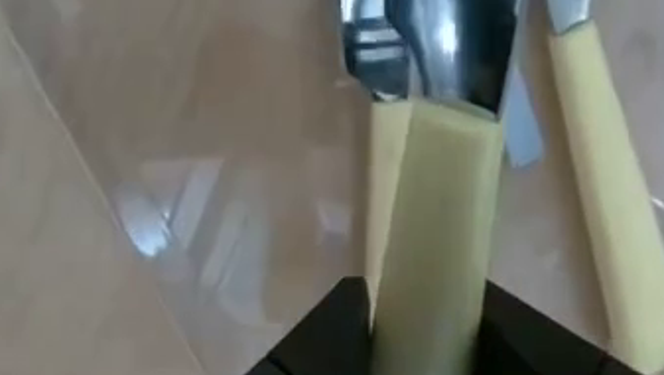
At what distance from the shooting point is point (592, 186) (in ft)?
0.560

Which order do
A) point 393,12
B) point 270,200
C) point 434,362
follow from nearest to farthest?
point 434,362 → point 393,12 → point 270,200

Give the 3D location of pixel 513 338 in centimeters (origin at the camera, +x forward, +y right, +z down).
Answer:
(8.0, 2.3, 1.9)

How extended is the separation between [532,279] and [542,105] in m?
0.055

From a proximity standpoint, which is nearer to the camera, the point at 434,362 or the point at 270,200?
the point at 434,362

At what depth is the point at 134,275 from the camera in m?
0.160

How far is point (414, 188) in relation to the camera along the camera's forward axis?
0.090 metres

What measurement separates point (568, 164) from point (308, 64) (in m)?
0.078

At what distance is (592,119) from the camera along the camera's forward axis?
0.162 meters

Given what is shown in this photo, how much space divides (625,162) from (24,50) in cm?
14.8

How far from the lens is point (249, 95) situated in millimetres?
150

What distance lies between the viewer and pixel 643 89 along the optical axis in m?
0.174

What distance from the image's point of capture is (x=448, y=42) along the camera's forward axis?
0.477ft

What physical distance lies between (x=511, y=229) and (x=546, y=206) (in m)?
0.012

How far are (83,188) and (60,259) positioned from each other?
0.063 feet

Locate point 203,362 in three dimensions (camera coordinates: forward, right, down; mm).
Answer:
(173, -34, 47)

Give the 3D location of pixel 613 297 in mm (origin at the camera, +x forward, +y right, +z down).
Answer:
(188, 84, 33)

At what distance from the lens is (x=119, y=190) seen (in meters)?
0.152

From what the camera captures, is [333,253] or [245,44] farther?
[333,253]

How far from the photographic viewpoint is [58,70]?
0.454 ft

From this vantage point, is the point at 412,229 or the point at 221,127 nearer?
the point at 412,229

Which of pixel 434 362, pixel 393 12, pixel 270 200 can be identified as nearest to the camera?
pixel 434 362

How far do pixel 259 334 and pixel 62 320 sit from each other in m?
0.050
